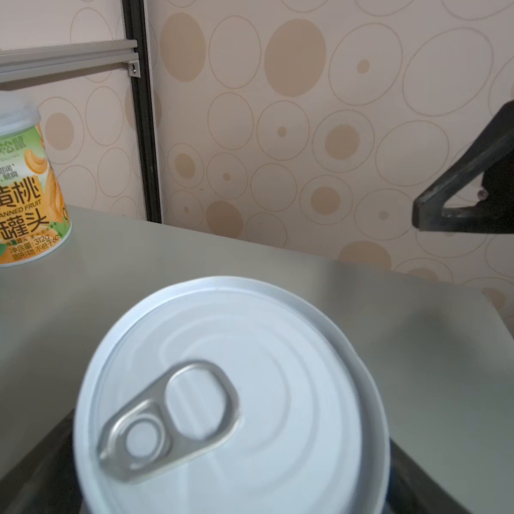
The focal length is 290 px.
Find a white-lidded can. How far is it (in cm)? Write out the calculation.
Position in the image: (229, 414)
Edges: (79, 395), (379, 395)
Apparent size = 379 - 79 = 300 px
Actual size ~ 7.4 cm
Depth = focal length * actual size / apparent size = 290 * 7.4 / 300 = 7.2 cm
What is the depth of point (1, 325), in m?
0.161
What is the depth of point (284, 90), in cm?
52.8
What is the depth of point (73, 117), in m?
0.525
